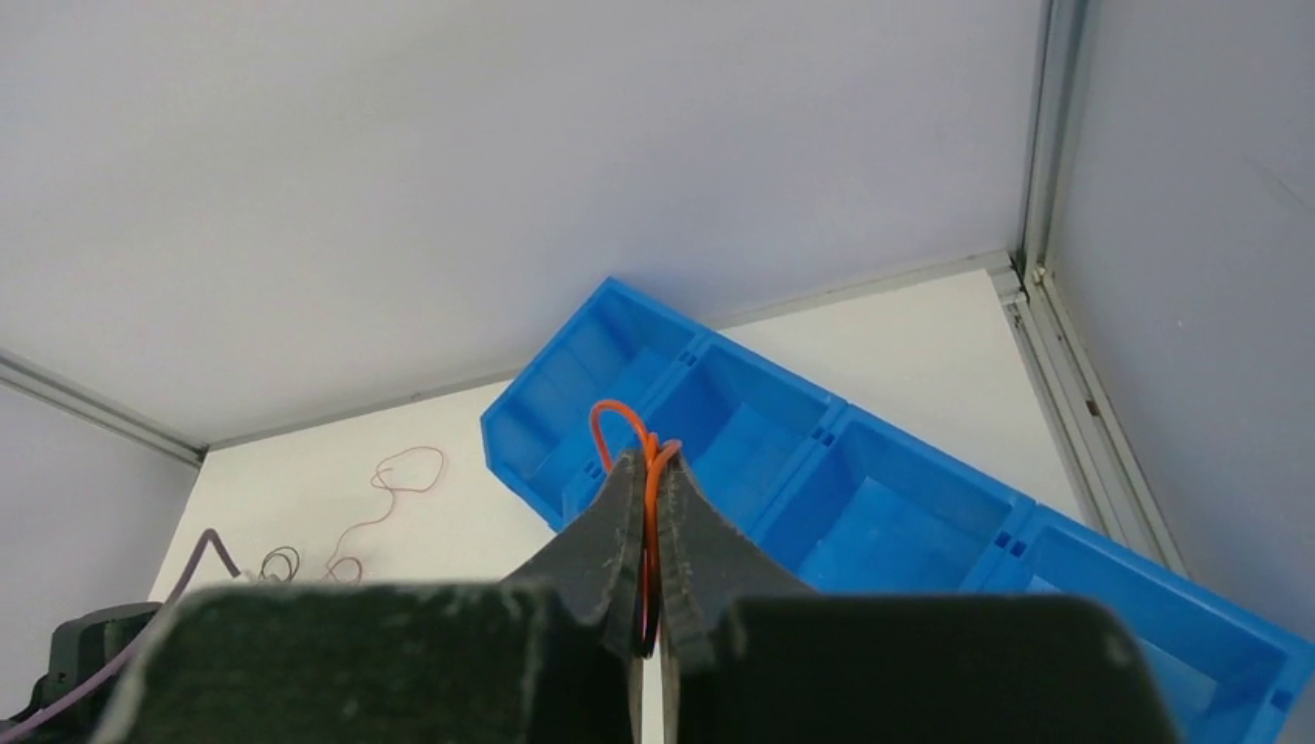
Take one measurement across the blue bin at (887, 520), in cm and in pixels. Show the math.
Actual span ~ 14.8 cm
Edge pixels: (795, 476), (984, 575)
Span in pixels = sqrt((984 - 795)**2 + (575 - 476)**2) = 213 px
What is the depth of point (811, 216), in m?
0.675
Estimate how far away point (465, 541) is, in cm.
75.1
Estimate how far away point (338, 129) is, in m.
0.582
